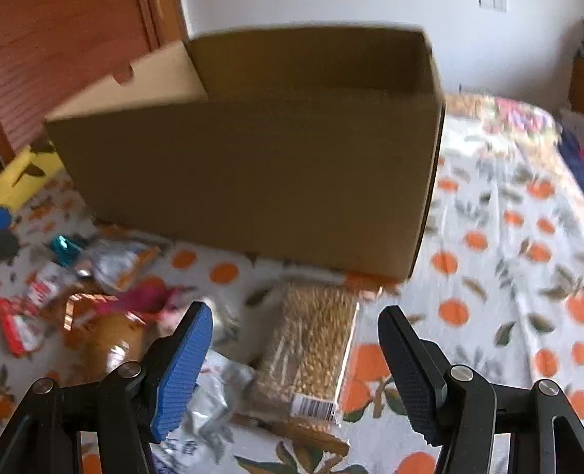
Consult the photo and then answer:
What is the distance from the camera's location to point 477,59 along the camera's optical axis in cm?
141.0

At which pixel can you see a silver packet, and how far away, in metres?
(216, 395), 0.153 metres

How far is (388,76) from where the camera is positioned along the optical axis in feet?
0.99

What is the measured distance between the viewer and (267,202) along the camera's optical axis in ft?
0.60

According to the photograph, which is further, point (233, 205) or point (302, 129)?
point (233, 205)

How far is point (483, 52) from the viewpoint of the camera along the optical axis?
136.3 cm

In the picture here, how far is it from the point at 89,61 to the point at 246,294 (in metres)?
0.97

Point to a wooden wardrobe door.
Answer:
(45, 13)

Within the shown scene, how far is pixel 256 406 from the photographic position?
143 mm

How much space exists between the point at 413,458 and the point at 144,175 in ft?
0.78

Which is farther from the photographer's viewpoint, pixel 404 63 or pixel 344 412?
pixel 404 63

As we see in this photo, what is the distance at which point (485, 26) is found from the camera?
1248mm

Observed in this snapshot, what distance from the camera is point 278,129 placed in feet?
0.47

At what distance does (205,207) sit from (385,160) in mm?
122

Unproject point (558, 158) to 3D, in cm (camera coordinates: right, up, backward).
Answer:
(80.9, 23.0, -69.2)

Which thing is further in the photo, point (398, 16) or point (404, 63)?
point (398, 16)

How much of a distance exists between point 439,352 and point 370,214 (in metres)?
0.10

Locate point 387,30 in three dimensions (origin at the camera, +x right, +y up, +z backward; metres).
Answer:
(0.099, 0.212, -0.268)

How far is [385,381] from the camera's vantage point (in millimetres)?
154
